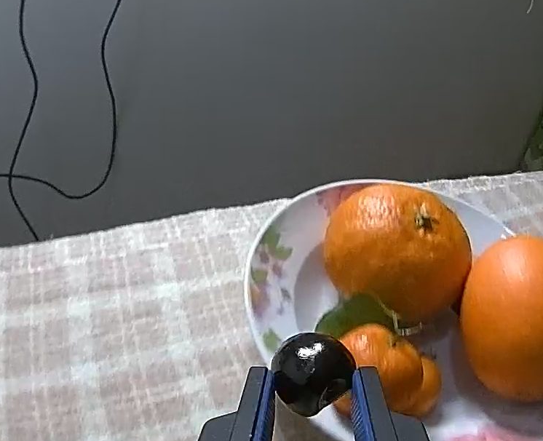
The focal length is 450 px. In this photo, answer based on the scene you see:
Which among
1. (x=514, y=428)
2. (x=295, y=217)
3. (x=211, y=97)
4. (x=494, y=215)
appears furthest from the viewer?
(x=211, y=97)

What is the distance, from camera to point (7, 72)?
39.8 cm

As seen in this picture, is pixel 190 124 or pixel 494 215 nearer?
pixel 494 215

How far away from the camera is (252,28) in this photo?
0.500 metres

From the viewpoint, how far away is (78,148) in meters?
0.503

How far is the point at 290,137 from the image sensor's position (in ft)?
2.064

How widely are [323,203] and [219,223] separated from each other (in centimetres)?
6.7

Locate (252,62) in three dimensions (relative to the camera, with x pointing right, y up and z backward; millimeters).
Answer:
(-26, 195, -529)

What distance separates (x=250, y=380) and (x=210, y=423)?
0.020 m

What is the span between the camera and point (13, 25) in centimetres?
37.1

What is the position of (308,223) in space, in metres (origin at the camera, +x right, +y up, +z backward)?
(0.020, -0.002, -0.242)

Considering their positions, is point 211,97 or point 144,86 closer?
point 144,86

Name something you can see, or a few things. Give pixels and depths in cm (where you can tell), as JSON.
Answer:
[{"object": "checked cloth", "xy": [68, 335], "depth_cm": 20.2}, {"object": "flowered white plate", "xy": [275, 248], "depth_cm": 22.1}, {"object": "small tangerine", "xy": [389, 368]}, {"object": "dark plum", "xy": [313, 373], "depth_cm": 11.6}]

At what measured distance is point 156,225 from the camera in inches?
10.71

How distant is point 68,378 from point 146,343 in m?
0.043

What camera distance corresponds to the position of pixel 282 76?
55.9 cm

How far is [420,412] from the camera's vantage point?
0.171 metres

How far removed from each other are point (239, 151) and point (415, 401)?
1.593 ft
